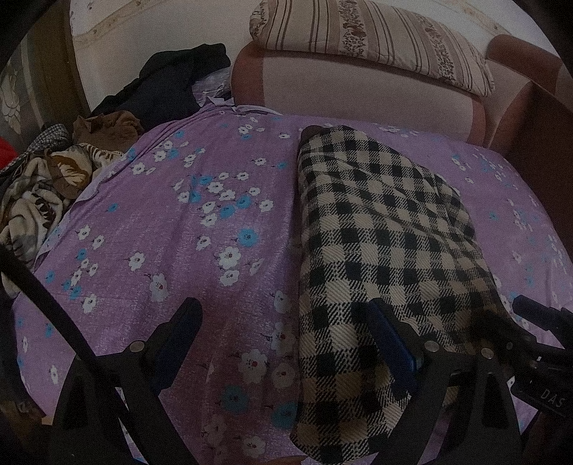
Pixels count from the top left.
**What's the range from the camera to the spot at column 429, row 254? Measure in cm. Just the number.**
15.1

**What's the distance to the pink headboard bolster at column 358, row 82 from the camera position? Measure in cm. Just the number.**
42.6

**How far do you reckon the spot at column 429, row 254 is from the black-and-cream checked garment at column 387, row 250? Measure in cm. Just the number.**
4.3

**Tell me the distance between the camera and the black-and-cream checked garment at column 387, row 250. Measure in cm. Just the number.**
14.9

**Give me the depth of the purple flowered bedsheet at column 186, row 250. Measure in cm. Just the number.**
22.2

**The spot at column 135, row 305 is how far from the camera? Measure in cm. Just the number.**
17.1

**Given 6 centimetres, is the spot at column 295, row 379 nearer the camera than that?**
no

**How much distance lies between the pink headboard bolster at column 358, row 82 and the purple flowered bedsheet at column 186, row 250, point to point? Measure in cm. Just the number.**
53.9

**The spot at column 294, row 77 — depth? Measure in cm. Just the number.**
44.1

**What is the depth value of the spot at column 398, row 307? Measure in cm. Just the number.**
13.6

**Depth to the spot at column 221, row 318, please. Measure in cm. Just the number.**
17.7

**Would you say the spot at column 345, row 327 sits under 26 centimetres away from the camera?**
yes

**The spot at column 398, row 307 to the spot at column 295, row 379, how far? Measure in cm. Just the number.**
9.4

